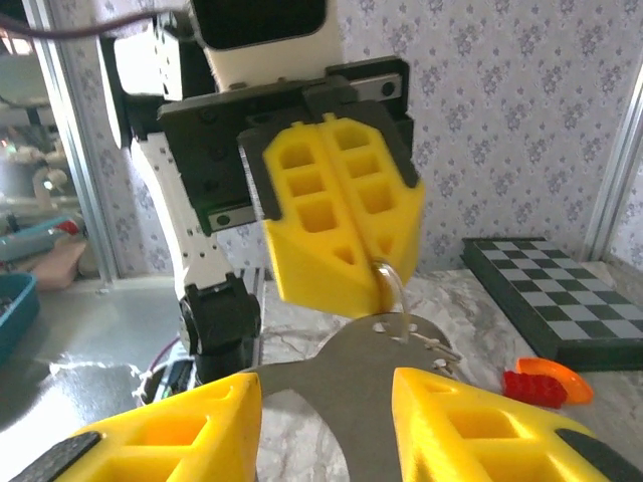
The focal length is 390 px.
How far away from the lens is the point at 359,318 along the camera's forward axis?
109 millimetres

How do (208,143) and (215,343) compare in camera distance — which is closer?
(208,143)

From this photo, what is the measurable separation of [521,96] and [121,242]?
80.8 cm

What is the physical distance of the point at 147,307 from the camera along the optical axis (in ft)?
2.22

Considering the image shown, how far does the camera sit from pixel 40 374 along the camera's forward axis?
529mm

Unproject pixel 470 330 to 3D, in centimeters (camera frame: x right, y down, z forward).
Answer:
(23.1, 14.0, 61.0)

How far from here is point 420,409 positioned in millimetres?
72

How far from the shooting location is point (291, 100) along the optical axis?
0.475ft

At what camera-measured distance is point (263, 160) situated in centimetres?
12.4

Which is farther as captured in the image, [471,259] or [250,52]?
[471,259]

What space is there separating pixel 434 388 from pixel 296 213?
0.06m

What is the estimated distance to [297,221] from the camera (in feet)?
0.37

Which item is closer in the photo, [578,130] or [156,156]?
[156,156]

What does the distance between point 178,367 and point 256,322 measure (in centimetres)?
16.9

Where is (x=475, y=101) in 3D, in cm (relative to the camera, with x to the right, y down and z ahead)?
(28.1, -25.7, 71.7)

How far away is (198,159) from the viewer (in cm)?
14.9

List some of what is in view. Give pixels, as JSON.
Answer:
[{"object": "keyring", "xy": [388, 279]}]

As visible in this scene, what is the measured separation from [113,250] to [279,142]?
73.8 centimetres
